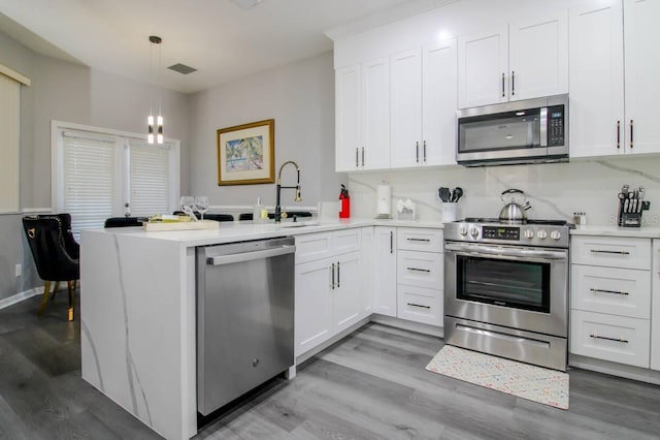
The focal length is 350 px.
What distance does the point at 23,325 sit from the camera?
10.2 ft

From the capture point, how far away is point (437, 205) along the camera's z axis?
132 inches

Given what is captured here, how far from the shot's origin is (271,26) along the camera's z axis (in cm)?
357

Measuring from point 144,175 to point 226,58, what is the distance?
7.37 ft

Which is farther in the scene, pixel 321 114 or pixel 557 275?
pixel 321 114

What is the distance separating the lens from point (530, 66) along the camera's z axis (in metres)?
2.65

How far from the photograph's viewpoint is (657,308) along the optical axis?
6.86ft

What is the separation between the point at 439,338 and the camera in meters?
2.88

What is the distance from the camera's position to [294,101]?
4473mm

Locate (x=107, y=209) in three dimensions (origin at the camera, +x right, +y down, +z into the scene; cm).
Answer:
(-312, -15, 487)

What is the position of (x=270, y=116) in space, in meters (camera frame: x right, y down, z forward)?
(-0.81, -1.42, 4.74)

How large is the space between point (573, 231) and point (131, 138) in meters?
5.50

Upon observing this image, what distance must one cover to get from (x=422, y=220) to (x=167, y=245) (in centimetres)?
249

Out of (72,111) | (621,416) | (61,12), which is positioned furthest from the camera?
(72,111)

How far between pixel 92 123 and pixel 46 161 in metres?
0.75

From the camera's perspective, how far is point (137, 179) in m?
5.21

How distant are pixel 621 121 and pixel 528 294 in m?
1.34

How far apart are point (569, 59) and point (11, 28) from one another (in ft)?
17.0

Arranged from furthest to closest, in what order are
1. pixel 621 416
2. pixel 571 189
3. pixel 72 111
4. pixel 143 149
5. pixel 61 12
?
pixel 143 149 → pixel 72 111 → pixel 61 12 → pixel 571 189 → pixel 621 416

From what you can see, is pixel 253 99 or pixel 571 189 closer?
pixel 571 189

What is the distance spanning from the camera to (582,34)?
97.6 inches

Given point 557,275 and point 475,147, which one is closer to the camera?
point 557,275

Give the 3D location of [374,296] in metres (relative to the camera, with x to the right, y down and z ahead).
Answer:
(0.41, 0.70, 3.15)
